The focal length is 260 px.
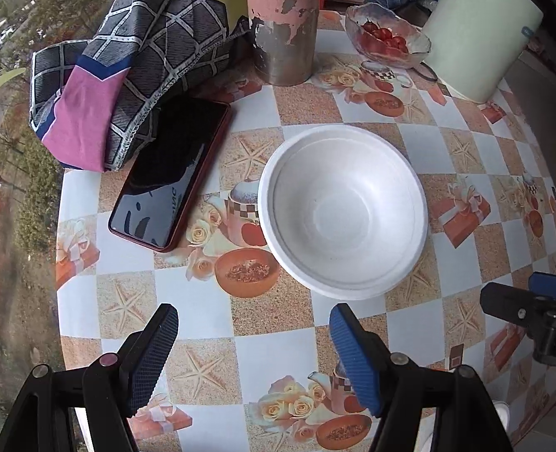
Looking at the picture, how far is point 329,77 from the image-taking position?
0.29 m

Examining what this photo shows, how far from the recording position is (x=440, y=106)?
0.941 ft

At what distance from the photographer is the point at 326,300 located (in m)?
0.22

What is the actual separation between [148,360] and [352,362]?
0.07 meters

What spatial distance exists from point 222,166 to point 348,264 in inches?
5.91

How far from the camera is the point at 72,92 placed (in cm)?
14.4

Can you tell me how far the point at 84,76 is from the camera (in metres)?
0.14

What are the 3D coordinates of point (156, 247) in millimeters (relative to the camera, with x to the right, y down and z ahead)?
(-109, 19, 213)

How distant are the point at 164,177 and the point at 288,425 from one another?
0.869 feet

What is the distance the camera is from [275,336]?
0.678 feet

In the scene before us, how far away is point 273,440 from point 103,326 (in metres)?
0.20

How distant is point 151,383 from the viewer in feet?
0.23

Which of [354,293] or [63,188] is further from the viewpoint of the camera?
[63,188]

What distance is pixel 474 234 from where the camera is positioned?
0.783 feet

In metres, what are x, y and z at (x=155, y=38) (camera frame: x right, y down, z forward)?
(-0.104, -0.172, 0.166)

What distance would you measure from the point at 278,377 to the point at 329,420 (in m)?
0.07

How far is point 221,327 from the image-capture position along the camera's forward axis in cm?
20.7

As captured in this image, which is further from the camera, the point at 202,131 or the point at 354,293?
the point at 202,131

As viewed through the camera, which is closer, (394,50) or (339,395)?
(339,395)

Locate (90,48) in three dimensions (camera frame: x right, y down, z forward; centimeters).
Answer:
(-15.5, -15.8, 13.6)

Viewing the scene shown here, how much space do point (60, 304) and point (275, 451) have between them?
27.7 centimetres
